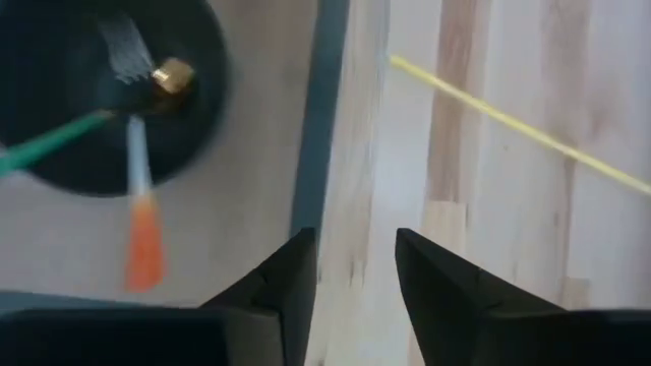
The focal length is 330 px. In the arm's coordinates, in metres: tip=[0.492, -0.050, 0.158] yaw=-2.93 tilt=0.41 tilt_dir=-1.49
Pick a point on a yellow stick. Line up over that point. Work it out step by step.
Yellow stick: at (519, 128)
Spot straight below the gripper: (327, 216)
Gap right in the picture ≈ 0.161 m
Gap up in the picture ≈ 0.075 m
Picture right, in the arm's axes = (cos(yaw), sin(yaw)) = (cos(-2.93), sin(-2.93)) = (-0.978, -0.210)
Picture up, in the arm's axes = (-sin(yaw), cos(yaw)) = (0.210, -0.978)
Move = gap right × picture right + gap up × picture up = 0.161 × (-0.978, -0.210) + 0.075 × (0.210, -0.978) = (-0.142, -0.107) m
Target = tip + move = (0.492, -0.050) + (-0.142, -0.107) = (0.350, -0.157) m
Length of the move = √((-0.142)² + (-0.107)²) = 0.178 m
Already lined up (within 0.02 m)? 0.178 ≥ 0.02, so no
